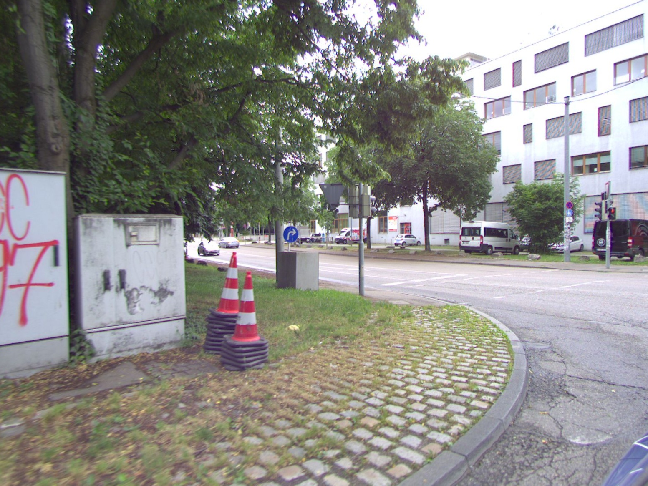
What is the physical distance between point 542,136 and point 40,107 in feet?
153

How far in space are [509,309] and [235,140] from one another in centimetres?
695

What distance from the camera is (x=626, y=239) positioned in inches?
881

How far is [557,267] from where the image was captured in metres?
21.4

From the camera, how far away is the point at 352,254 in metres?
37.1

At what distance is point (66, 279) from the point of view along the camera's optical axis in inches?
168

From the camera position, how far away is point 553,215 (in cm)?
2840

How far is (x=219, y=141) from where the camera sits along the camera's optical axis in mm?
8171

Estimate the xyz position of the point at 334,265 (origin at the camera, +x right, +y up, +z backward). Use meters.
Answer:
(0.62, -1.36, -25.55)

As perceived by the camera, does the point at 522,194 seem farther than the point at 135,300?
Yes

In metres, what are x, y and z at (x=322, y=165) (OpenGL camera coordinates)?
(-0.02, 1.54, -8.57)

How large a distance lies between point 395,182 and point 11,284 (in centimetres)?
2984

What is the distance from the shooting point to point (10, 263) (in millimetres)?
3967

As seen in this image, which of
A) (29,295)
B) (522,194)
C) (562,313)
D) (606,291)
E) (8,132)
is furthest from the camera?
(522,194)

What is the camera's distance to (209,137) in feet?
21.9

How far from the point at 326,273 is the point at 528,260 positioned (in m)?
12.4

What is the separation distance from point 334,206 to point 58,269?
8.40m

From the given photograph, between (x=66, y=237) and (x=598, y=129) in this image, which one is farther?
(x=598, y=129)

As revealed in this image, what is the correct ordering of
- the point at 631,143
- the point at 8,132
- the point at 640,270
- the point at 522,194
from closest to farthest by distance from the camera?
the point at 8,132 < the point at 640,270 < the point at 522,194 < the point at 631,143

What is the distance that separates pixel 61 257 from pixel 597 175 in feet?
146

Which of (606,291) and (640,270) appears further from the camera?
(640,270)

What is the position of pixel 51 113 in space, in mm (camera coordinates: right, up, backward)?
(-3025, 1383, -4520)

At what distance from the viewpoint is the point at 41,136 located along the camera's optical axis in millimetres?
4467
